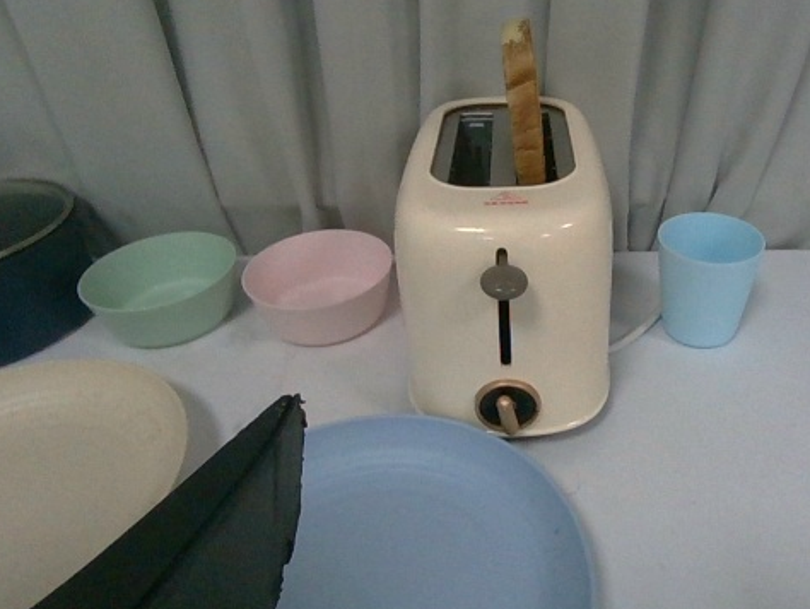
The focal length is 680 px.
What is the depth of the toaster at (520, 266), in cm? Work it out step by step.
Real span ≈ 12.1 cm
Edges: (397, 266), (610, 266)
Span in pixels = 610 - 397 = 213 px
Distance from the camera = focal length * real span / span in pixels = 680 * 12.1 / 213 = 38.6 cm
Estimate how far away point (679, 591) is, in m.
0.35
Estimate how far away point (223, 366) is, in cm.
50.8
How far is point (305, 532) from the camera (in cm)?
37.9
